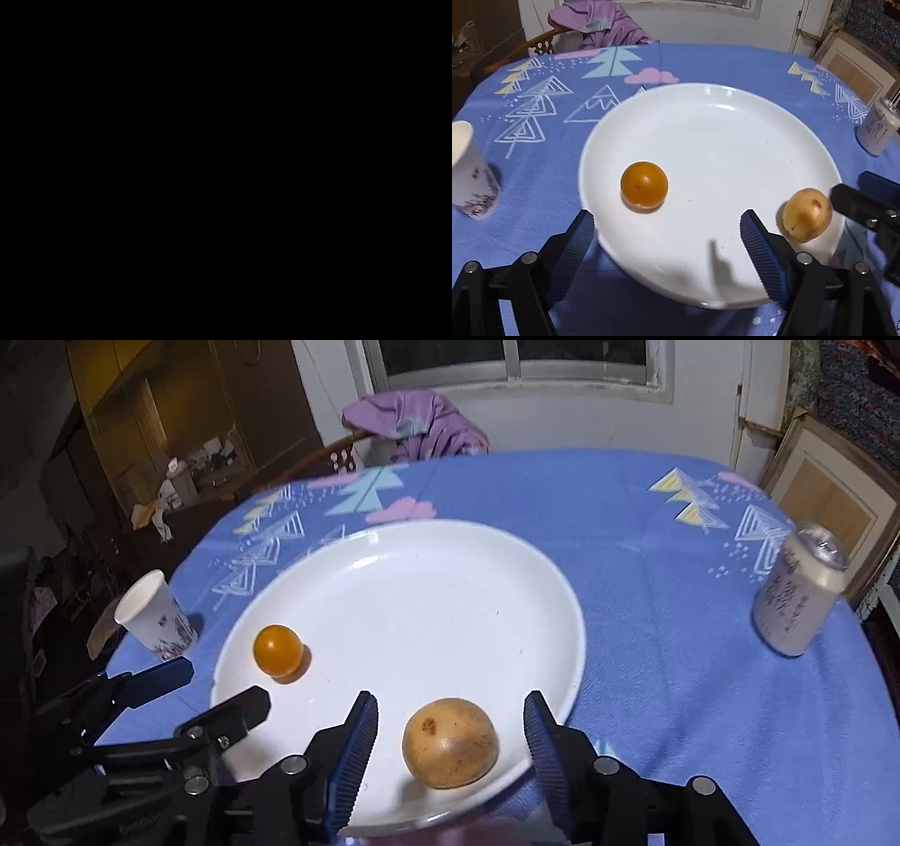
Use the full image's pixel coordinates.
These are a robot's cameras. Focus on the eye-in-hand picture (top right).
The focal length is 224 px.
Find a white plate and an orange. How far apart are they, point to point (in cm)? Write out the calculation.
White plate: pixel (743, 134), depth ≈ 25.9 cm
Orange: pixel (643, 187), depth ≈ 16.4 cm
Difference across the image ≈ 12.1 cm
Depth difference = 25.9 - 16.4 = 9.5 cm
Distance = √(difference across the image² + depth difference²) = √(12.1² + 9.5²) = 15.4 cm
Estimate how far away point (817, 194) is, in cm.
15.4
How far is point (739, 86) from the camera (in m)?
0.35
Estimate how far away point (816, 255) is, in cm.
13.5
